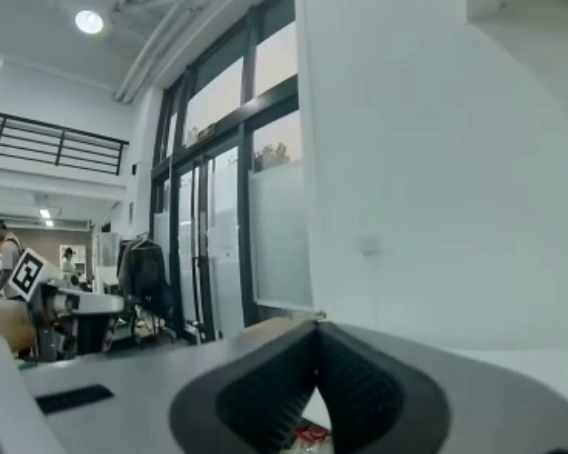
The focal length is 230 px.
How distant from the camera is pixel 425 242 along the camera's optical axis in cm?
95.0

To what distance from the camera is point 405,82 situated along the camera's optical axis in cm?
98.7

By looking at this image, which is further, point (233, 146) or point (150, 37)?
point (150, 37)

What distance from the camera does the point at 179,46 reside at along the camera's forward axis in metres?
3.170

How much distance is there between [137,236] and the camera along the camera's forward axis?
3400 mm

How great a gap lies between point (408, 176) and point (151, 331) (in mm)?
3665

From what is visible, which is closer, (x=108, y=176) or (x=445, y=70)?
(x=445, y=70)

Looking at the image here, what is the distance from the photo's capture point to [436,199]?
3.006 feet

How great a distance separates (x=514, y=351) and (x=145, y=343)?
3.659 m

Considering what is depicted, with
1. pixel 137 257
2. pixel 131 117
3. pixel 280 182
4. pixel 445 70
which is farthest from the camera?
pixel 131 117

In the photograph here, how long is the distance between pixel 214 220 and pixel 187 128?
174.7 centimetres

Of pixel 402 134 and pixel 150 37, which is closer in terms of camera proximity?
pixel 402 134

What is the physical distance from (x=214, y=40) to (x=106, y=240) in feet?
13.480

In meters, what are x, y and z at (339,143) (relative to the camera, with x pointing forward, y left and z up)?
(1.251, -0.312, 0.478)

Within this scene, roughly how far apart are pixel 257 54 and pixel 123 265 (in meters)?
3.041

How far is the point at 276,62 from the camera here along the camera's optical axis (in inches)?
83.55

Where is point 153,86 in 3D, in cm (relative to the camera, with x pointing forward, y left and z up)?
(382.9, 261.7, 261.4)

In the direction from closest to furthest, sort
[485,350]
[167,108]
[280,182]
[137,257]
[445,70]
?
[485,350]
[445,70]
[280,182]
[137,257]
[167,108]

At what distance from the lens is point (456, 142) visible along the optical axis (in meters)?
0.844

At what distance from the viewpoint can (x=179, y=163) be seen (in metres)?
3.057

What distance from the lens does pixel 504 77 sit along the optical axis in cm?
66.1

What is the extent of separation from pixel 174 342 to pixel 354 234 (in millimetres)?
2879

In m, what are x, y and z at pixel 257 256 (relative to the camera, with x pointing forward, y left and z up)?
(2.096, 0.236, -0.262)
